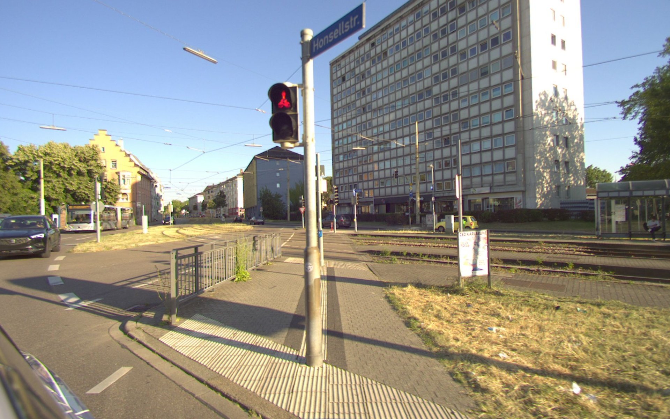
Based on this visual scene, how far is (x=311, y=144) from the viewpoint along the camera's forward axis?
3.38 m

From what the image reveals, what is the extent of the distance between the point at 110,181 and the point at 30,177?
11.9m

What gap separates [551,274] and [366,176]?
53.4 metres

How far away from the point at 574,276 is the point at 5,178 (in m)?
78.5

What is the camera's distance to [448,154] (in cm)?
4690

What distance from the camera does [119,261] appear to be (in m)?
12.6

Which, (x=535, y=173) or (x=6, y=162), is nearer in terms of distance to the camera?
(x=535, y=173)

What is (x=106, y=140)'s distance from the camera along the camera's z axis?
76275mm

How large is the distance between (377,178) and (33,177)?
195 ft

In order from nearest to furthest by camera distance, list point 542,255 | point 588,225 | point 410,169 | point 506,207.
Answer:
1. point 542,255
2. point 588,225
3. point 506,207
4. point 410,169

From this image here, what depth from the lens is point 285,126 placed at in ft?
11.1

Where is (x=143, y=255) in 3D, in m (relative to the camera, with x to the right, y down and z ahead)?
(-7.68, 1.87, 14.38)

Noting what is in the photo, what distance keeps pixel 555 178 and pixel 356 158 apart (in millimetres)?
31970

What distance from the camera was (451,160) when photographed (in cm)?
4647

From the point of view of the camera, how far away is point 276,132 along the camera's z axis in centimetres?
343

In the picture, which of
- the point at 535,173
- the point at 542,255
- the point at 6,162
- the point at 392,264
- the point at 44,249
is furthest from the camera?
the point at 6,162

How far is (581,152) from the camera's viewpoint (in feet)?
148

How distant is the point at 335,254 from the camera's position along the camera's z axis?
555 inches

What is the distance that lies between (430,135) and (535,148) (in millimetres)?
14483

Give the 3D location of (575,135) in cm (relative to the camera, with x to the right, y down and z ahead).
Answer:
(3112, -899, 4410)

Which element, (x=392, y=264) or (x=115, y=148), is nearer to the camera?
(x=392, y=264)

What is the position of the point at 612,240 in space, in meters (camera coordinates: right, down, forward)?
(13.80, 1.51, 16.97)

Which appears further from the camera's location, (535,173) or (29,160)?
(29,160)
